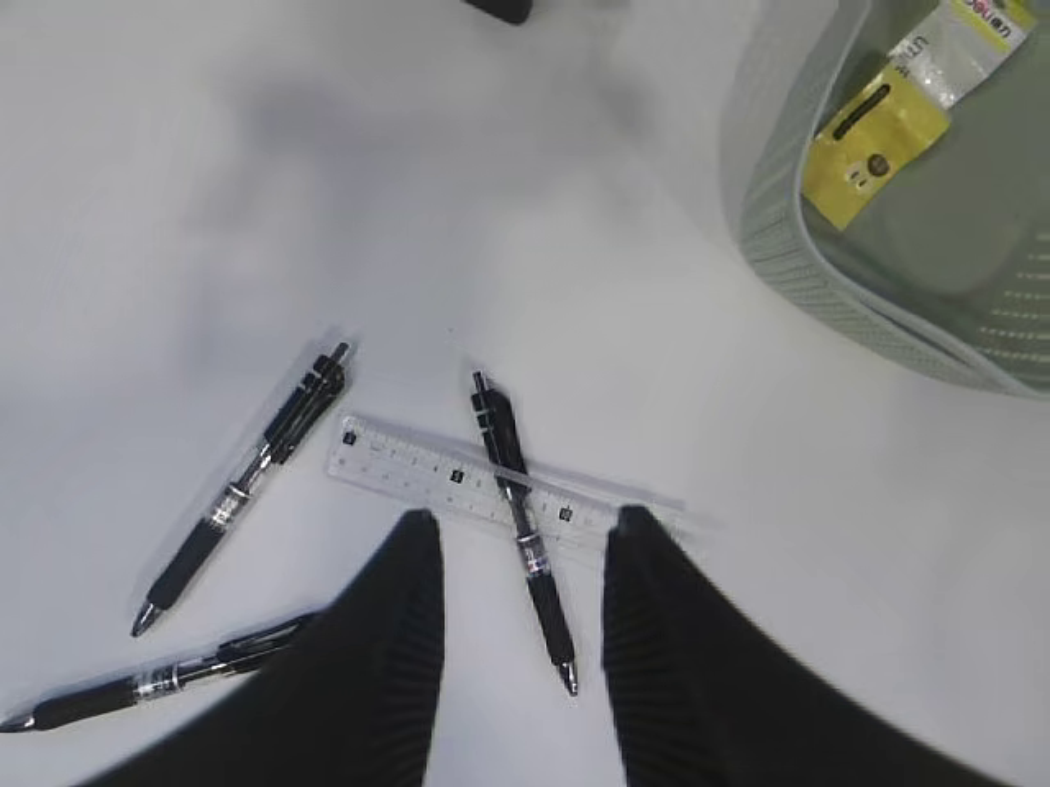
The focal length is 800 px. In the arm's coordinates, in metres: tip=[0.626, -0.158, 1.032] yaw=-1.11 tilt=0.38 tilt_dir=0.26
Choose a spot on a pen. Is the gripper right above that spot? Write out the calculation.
Pen: pixel (322, 384)
Spot straight below the gripper: (466, 391)
Gap right in the image ~ -0.061 m
Gap up in the image ~ 0.005 m
Image right, in the arm's axes = (cos(yaw), sin(yaw)) = (cos(-1.11), sin(-1.11)) = (0.445, -0.896)
Image up, in the arm's axes = (-sin(yaw), cos(yaw)) = (0.896, 0.445)
Move = gap right * image right + gap up * image up = -0.061 * (0.445, -0.896) + 0.005 * (0.896, 0.445) = (-0.023, 0.057) m
Goal = tip + move = (0.626, -0.158) + (-0.023, 0.057) = (0.603, -0.101) m
Distance to move = sqrt((-0.023)**2 + 0.057**2) = 0.061 m
Lined up (within 0.02 m)? 0.061 >= 0.02, so no
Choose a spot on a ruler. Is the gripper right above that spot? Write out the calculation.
Ruler: pixel (410, 466)
Spot straight below the gripper: (466, 391)
Gap right in the image ~ -0.024 m
Gap up in the image ~ -0.033 m
Image right, in the arm's axes = (cos(yaw), sin(yaw)) = (cos(-1.11), sin(-1.11)) = (0.445, -0.896)
Image up, in the arm's axes = (-sin(yaw), cos(yaw)) = (0.896, 0.445)
Move = gap right * image right + gap up * image up = -0.024 * (0.445, -0.896) + (-0.033) * (0.896, 0.445) = (-0.040, 0.007) m
Goal = tip + move = (0.626, -0.158) + (-0.040, 0.007) = (0.586, -0.151) m
Distance to move = sqrt((-0.040)**2 + 0.007**2) = 0.041 m
Lined up (within 0.02 m)? 0.041 >= 0.02, so no
